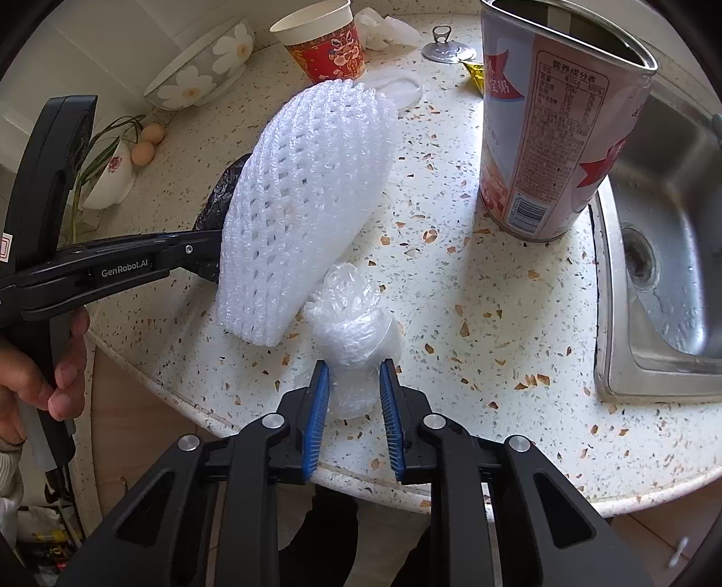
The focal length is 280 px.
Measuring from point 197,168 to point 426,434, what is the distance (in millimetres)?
325

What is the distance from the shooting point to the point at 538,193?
0.315ft

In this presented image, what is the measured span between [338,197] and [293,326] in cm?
8.0

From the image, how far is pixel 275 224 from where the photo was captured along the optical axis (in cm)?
11.7

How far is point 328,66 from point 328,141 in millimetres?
142

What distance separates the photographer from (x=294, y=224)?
0.391 ft

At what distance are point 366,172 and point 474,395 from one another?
0.12 meters

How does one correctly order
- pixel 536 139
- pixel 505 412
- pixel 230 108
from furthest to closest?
pixel 230 108
pixel 505 412
pixel 536 139

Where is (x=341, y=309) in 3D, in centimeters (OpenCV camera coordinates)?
(-0.9, 0.7, 12.5)

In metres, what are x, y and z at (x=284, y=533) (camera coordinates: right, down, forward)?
(-0.303, 0.956, 0.786)

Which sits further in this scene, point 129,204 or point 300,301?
point 129,204

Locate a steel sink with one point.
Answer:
(666, 252)

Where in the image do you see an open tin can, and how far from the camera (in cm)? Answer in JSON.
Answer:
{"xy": [553, 129], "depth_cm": 6.3}

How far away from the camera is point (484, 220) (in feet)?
0.48

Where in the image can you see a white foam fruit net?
(303, 202)

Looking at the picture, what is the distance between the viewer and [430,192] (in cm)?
16.1

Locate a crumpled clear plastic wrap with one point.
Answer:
[350, 316]

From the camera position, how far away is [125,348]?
0.716 ft

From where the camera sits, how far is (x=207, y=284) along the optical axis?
19.6cm

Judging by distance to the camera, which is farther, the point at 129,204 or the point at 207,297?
the point at 129,204

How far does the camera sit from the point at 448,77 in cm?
18.7
